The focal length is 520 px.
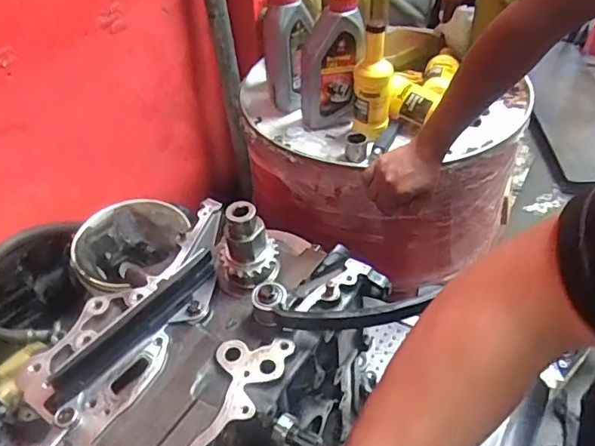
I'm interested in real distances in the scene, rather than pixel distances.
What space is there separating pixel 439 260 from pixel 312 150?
339 mm

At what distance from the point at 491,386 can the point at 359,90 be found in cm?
63.9

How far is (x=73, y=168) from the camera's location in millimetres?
989

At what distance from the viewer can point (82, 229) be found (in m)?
0.861

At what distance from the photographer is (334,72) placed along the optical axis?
2.963ft

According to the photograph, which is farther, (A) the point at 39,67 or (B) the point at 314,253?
(A) the point at 39,67

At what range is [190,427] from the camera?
38.6 cm

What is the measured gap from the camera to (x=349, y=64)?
899mm

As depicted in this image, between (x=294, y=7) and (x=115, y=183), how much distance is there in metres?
0.514

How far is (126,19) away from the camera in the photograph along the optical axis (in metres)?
0.973

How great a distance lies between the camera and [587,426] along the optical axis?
1342 millimetres

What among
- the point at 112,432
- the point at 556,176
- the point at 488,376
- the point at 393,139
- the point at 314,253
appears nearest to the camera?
the point at 488,376

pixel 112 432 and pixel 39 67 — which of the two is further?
pixel 39 67

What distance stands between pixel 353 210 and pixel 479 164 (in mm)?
226

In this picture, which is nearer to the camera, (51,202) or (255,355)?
(255,355)

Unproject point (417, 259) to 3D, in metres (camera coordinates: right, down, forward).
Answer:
(0.228, 0.071, 1.015)

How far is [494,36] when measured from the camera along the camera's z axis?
72.7 cm

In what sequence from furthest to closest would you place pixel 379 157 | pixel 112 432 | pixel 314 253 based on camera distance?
pixel 379 157 → pixel 314 253 → pixel 112 432

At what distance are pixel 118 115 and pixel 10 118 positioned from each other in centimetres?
22.4

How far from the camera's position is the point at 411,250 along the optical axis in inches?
39.14

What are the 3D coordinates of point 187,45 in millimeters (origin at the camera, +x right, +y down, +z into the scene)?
(-241, -389, 1118)

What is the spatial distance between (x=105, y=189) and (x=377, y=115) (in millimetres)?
570

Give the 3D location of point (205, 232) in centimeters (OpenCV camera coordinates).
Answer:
(-9.7, 1.0, 54.2)
